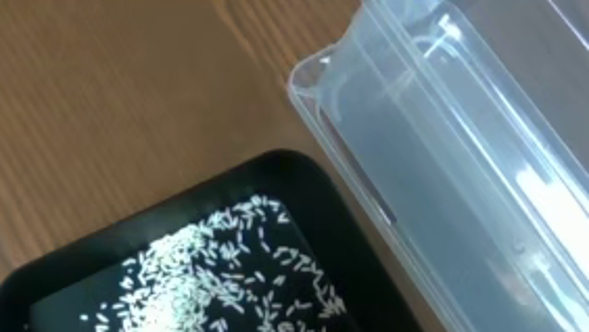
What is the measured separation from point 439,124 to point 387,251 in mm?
93

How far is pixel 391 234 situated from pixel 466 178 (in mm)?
72

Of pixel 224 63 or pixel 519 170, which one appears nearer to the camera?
pixel 224 63

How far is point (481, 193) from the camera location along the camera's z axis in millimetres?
349

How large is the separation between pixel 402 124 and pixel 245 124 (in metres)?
0.09

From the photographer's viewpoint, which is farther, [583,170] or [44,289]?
[583,170]

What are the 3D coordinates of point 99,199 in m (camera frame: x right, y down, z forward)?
(-0.107, 0.018, 0.363)

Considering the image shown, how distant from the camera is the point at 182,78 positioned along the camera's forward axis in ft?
1.35

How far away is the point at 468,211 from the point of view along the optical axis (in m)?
0.37

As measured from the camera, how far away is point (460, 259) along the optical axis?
0.39 metres

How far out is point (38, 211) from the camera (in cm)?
34.8

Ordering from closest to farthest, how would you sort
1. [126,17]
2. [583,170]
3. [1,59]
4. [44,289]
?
[44,289] < [1,59] < [126,17] < [583,170]

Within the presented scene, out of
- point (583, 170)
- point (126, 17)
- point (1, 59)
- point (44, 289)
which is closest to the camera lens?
point (44, 289)

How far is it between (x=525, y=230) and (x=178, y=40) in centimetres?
22.2

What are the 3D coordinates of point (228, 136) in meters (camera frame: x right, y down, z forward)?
(-0.040, -0.017, 0.406)

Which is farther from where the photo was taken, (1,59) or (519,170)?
(519,170)

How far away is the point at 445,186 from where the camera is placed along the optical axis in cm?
37.5

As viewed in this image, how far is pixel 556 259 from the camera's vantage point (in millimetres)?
329

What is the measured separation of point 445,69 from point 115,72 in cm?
21.5

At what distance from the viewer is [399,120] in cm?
38.1

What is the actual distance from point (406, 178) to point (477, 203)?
0.05 metres

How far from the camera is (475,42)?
475mm

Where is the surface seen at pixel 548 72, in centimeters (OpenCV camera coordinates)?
(14.5, -5.3, 44.5)
